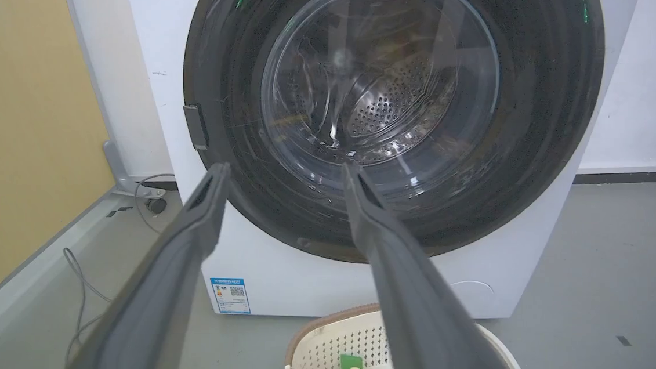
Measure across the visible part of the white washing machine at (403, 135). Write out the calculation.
True span ~ 54.8 cm
Edge pixels: (165, 135), (587, 135)
Span in pixels = 587 - 165 = 422 px
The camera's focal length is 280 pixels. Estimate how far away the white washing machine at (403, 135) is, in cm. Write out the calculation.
Distance from the camera = focal length * true span / span in pixels = 280 * 54.8 / 422 = 36.4 cm
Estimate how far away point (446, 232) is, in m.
0.42
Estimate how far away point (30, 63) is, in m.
0.71
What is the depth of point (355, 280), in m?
0.52
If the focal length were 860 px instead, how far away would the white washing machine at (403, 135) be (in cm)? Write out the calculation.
Distance from the camera = focal length * true span / span in pixels = 860 * 54.8 / 422 = 111.7 cm
